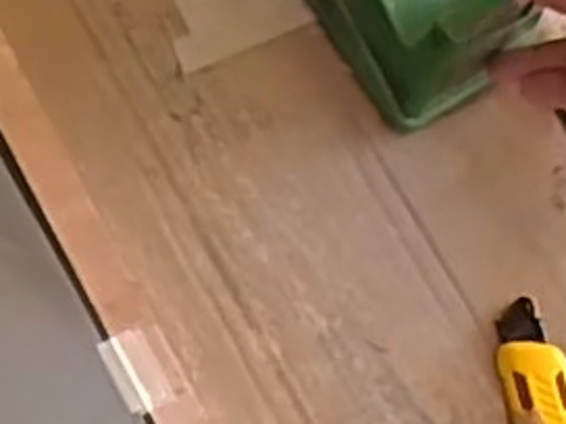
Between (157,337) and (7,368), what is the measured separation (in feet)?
0.232

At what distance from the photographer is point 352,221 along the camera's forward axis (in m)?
0.583

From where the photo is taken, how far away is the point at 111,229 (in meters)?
0.574

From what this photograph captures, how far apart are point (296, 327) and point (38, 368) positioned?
0.122m

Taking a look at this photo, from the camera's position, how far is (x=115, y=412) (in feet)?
1.790

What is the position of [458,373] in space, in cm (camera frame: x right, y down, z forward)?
(8.2, 7.6, 56.5)

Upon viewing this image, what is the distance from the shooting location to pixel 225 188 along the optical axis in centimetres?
58.6

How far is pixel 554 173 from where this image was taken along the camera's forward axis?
0.593 m

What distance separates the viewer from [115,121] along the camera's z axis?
1.930 feet

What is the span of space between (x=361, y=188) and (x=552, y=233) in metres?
0.093

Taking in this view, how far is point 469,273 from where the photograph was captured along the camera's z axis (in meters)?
0.578

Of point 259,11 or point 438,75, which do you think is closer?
point 438,75

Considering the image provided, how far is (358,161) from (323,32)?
0.219ft

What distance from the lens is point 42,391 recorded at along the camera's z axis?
547 mm

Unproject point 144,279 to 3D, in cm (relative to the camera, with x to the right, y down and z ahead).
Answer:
(-6.6, 3.2, 56.9)

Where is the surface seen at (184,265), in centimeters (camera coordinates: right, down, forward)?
(-4.7, 2.5, 57.4)

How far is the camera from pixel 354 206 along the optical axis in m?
0.585

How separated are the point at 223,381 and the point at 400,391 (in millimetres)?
83
